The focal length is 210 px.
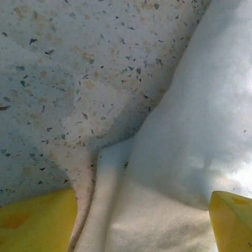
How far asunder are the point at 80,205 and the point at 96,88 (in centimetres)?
5.5

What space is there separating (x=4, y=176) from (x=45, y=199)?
0.019 m

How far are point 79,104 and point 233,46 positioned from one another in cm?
9.8

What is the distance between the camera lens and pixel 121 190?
4.12 inches

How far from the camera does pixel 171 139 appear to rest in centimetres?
11.2

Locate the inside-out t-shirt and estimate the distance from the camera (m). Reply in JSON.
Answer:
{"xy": [224, 121], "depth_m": 0.125}

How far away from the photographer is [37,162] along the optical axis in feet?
0.289

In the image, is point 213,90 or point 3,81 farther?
point 213,90

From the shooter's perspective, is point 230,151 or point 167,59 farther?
point 230,151

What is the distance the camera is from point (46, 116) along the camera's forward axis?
87mm

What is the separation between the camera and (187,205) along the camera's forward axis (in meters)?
0.120

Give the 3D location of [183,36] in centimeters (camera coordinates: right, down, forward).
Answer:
(3.0, -4.7, 10.5)

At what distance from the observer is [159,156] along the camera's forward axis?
0.362 feet

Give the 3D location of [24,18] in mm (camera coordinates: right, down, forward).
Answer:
(-38, -41, 79)

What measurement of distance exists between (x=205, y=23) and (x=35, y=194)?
0.394ft

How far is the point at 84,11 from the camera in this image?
8.6 centimetres

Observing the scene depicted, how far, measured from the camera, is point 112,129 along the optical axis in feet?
0.322
